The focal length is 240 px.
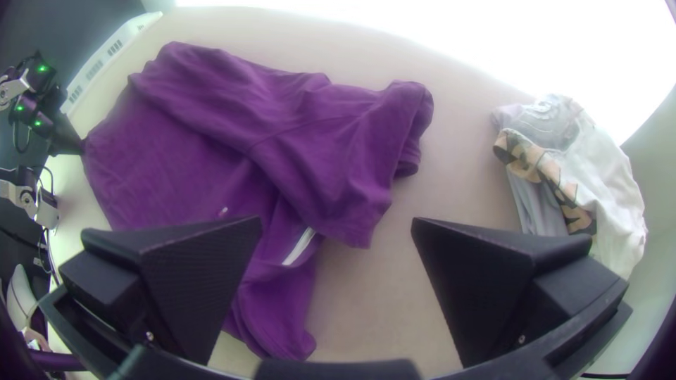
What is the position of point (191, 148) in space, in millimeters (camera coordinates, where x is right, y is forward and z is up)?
(-191, 272, 17)

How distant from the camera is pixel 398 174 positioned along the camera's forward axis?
0.839 ft

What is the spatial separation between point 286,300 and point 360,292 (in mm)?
69

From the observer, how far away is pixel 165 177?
256mm

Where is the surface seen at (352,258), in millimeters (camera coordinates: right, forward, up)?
(13, 219, -94)

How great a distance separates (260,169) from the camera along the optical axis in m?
0.242

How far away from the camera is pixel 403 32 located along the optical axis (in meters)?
0.394

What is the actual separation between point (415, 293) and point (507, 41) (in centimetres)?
56.8

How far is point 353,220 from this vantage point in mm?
188

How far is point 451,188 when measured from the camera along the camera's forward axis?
0.250 metres

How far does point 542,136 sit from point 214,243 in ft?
1.011

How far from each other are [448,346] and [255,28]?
58.1cm

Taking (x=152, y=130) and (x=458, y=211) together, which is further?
(x=152, y=130)

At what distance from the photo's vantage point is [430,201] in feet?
0.801

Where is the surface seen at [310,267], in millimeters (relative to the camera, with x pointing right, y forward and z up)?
(-26, 212, -101)

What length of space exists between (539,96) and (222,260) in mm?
513

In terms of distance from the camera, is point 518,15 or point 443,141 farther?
point 518,15

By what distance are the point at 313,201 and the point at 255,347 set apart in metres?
0.148

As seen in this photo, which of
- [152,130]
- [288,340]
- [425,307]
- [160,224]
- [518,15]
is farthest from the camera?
[518,15]

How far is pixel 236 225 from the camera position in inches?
3.15

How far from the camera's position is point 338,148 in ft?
0.746

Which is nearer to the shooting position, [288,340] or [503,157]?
[288,340]

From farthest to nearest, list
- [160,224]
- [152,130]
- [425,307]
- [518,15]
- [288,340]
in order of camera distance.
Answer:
1. [518,15]
2. [152,130]
3. [160,224]
4. [425,307]
5. [288,340]
